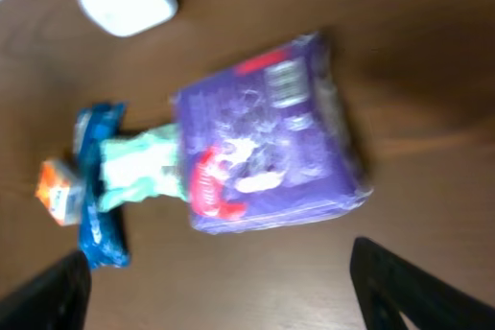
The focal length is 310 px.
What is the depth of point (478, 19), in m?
0.216
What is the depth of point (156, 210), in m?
0.328
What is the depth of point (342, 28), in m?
0.259
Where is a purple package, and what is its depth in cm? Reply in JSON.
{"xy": [273, 176], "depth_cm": 21.7}
